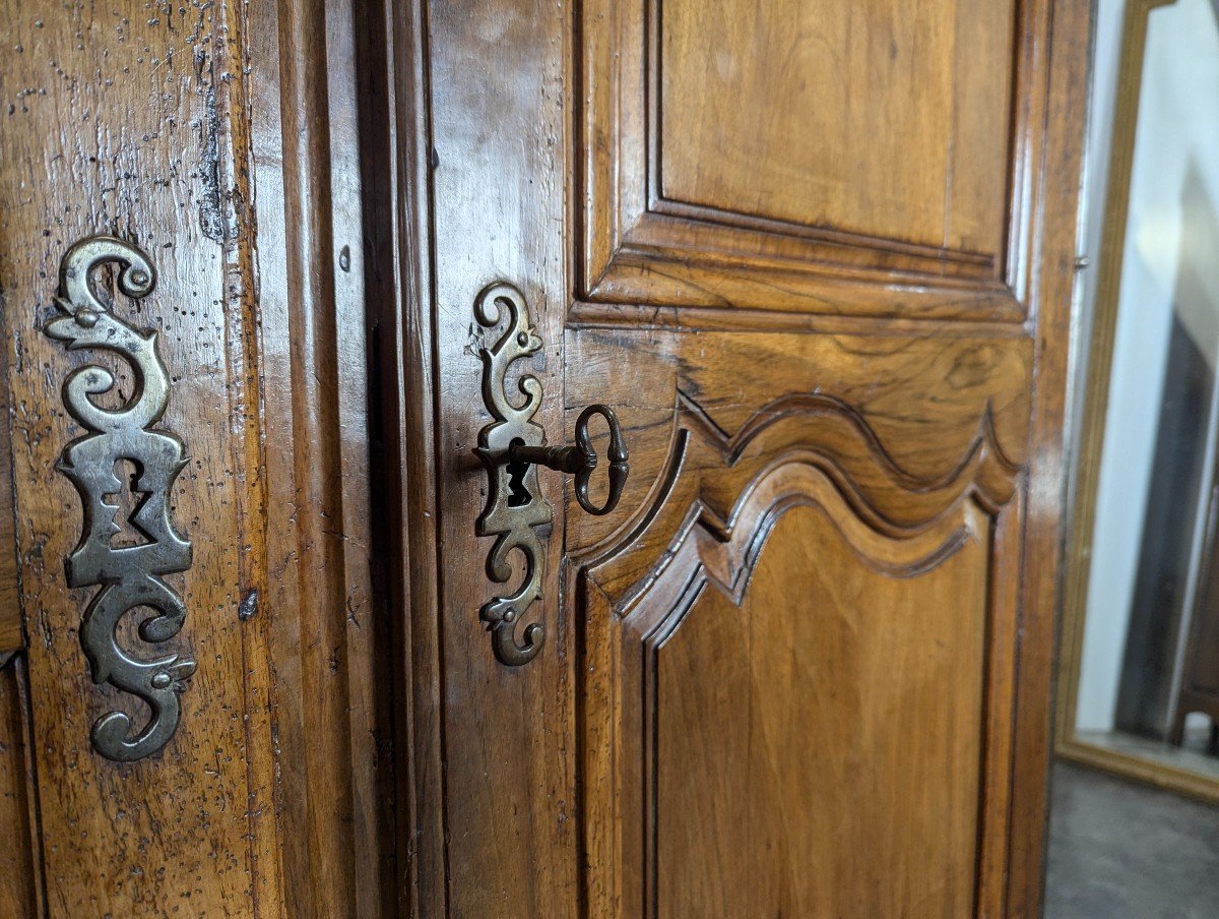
In camera coordinates, the keyhole @ (127, 506) has a depth of 44.1cm.
The decorative brass escutcheon @ (522, 466) lies at roughly 54.0cm from the camera.
The depth of the surface at (21, 685) is 42.8cm.
From the camera's viewpoint, the farther of the surface at (815, 303) and the surface at (15, 403) is the surface at (815, 303).
The distance from the camera to the surface at (28, 106) is 41.4cm.
